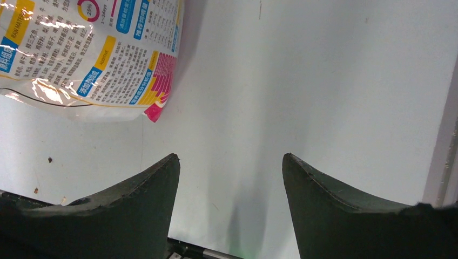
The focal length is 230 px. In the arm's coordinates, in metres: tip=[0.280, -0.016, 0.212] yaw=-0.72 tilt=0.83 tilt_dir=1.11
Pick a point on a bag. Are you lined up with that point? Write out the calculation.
Bag: at (89, 49)
Spot straight below the gripper: (268, 129)
Gap right in the picture: about -0.129 m
Gap up in the picture: about 0.082 m
Picture right, in the arm's axes = (cos(yaw), sin(yaw)) = (cos(-0.72), sin(-0.72)) = (0.752, -0.659)
Picture up, in the arm's axes = (-sin(yaw), cos(yaw)) = (0.659, 0.752)
Move = gap right * picture right + gap up * picture up = -0.129 * (0.752, -0.659) + 0.082 * (0.659, 0.752) = (-0.043, 0.147) m
New position = tip + move = (0.280, -0.016) + (-0.043, 0.147) = (0.237, 0.131) m
Length of the move = sqrt((-0.043)^2 + 0.147^2) = 0.153 m
Lined up (within 0.02 m)? 0.153 >= 0.02, so no
